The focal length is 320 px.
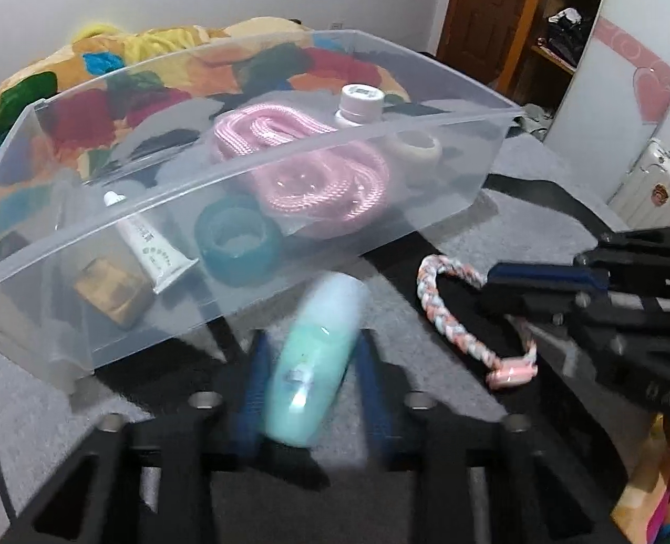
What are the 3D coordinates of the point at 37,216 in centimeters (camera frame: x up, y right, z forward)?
(2.7, -15.2, 11.1)

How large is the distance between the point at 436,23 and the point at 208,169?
2596 millimetres

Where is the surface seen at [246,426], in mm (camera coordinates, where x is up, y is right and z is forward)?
(-38, -21, 71)

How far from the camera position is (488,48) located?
153.2 cm

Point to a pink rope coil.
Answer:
(314, 177)

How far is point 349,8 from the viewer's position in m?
1.434

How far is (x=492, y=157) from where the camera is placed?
16.1 centimetres

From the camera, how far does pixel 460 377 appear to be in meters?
0.125

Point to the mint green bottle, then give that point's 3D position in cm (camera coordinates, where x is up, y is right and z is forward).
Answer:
(314, 360), at (-3.0, -0.7, 10.7)

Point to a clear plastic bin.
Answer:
(230, 171)

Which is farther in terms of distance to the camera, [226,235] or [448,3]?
[448,3]

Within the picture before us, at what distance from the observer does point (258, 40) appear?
0.573ft

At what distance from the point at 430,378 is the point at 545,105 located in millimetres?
1846

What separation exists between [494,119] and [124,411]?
0.210m

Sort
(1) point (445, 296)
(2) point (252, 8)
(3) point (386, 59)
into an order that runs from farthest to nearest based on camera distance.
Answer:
1. (2) point (252, 8)
2. (3) point (386, 59)
3. (1) point (445, 296)

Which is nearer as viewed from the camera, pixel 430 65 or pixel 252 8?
pixel 430 65

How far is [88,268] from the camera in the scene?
0.230 feet

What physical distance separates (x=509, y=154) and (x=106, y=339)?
0.308 m

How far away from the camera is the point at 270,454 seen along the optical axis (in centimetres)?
10.1

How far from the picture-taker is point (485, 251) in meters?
0.170

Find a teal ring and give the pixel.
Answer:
(238, 247)
